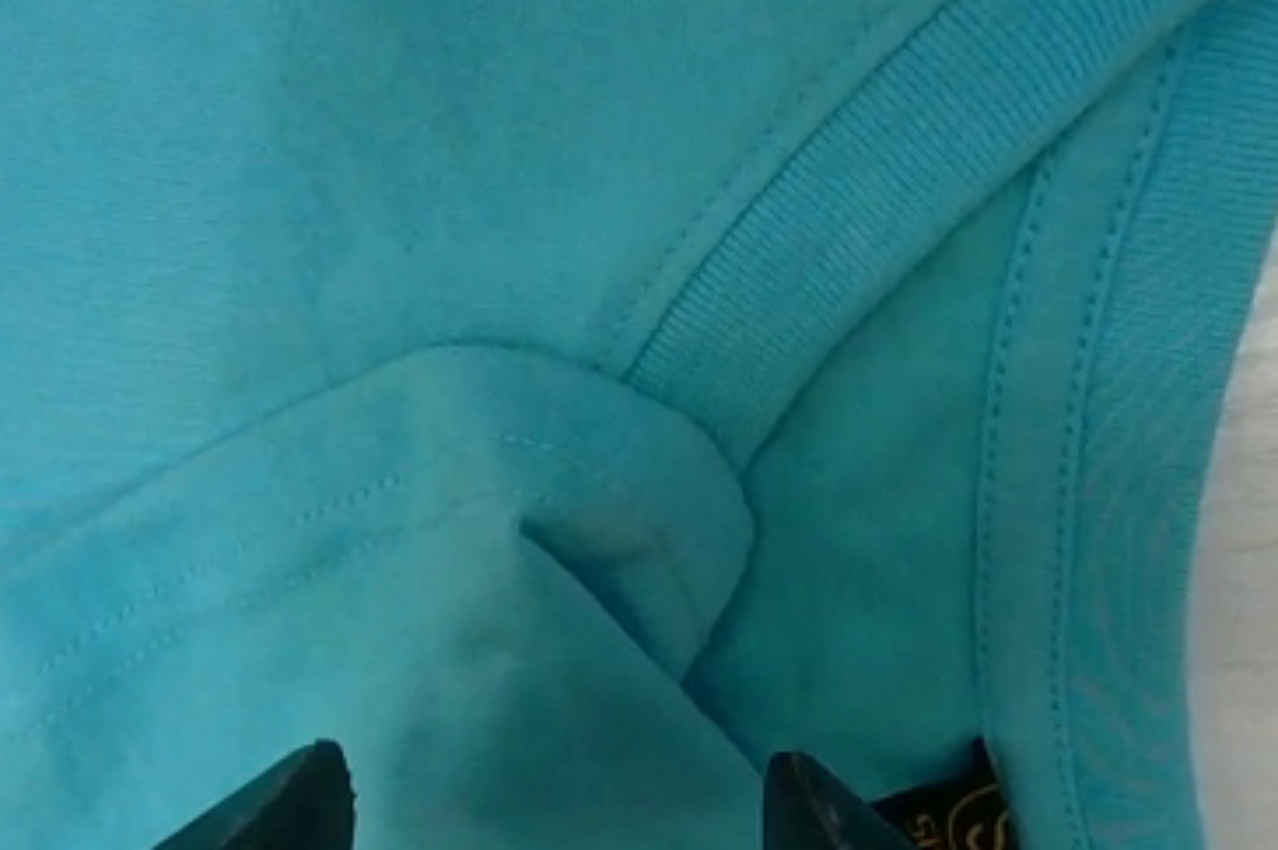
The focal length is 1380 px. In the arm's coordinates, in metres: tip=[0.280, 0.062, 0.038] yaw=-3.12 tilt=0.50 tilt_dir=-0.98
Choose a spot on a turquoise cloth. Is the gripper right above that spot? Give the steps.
Turquoise cloth: pixel (558, 288)
Spot straight below the gripper: (599, 707)
Offset right in the image: about -0.007 m
Offset up in the image: about 0.049 m
Image right, in the arm's axes = (cos(yaw), sin(yaw)) = (cos(-3.12), sin(-3.12)) = (-1.000, -0.022)
Image up, in the arm's axes = (-sin(yaw), cos(yaw)) = (0.022, -1.000)
Move = offset right * image right + offset up * image up = -0.007 * (-1.000, -0.022) + 0.049 * (0.022, -1.000) = (0.008, -0.049) m
New position = tip + move = (0.280, 0.062) + (0.008, -0.049) = (0.288, 0.013) m
Distance to move = sqrt(0.008^2 + (-0.049)^2) = 0.050 m
Lined up (within 0.02 m)? 0.050 >= 0.02, so no
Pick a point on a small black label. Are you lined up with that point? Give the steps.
Small black label: pixel (954, 820)
Spot straight below the gripper: (599, 707)
Offset right in the image: about 0.043 m
Offset up in the image: about -0.010 m
Image right, in the arm's axes = (cos(yaw), sin(yaw)) = (cos(-3.12), sin(-3.12)) = (-1.000, -0.022)
Image up, in the arm's axes = (-sin(yaw), cos(yaw)) = (0.022, -1.000)
Move = offset right * image right + offset up * image up = 0.043 * (-1.000, -0.022) + (-0.010) * (0.022, -1.000) = (-0.043, 0.009) m
New position = tip + move = (0.280, 0.062) + (-0.043, 0.009) = (0.237, 0.071) m
Distance to move = sqrt((-0.043)^2 + 0.009^2) = 0.044 m
Lined up (within 0.02 m)? 0.044 >= 0.02, so no
